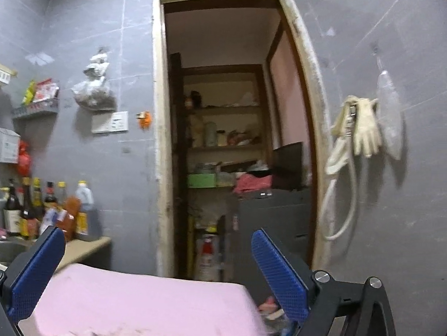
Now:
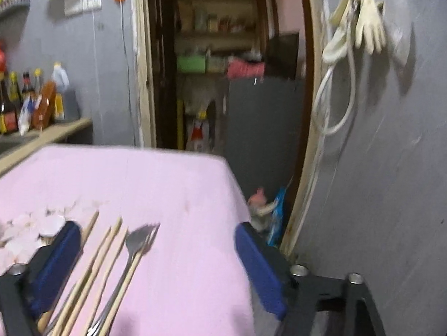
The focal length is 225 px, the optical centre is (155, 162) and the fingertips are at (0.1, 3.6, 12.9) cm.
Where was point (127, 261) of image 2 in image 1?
out of view
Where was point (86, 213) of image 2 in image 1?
out of view
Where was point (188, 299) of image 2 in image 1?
out of view
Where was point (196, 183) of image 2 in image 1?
[224, 310]
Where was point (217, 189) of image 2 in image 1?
[242, 315]
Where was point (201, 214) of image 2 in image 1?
out of view
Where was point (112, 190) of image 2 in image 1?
[151, 318]
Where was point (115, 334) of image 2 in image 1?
out of view
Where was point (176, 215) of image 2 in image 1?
out of view
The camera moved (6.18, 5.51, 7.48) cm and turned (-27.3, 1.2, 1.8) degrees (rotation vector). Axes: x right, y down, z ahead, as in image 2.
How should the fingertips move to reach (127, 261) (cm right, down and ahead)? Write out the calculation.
Same point in image 1: out of view, so can't triangulate
Depth by eye: about 22.6 cm
Right of the camera: about -3.0 cm
Down from the camera: about 10.7 cm
From the fingertips = (right, down, depth) - fingertips = (-3.0, 10.7, 22.6) - (0.1, 3.6, 12.9) = (-3.1, 7.1, 9.7) cm
Between the fingers? no
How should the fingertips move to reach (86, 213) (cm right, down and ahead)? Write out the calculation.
Same point in image 1: out of view, so can't triangulate
Depth by eye: about 31.0 cm
Right of the camera: about -10.1 cm
Down from the camera: about 7.3 cm
From the fingertips = (right, down, depth) - fingertips = (-10.1, 7.3, 31.0) - (0.1, 3.6, 12.9) = (-10.2, 3.7, 18.1) cm
Between the fingers? no
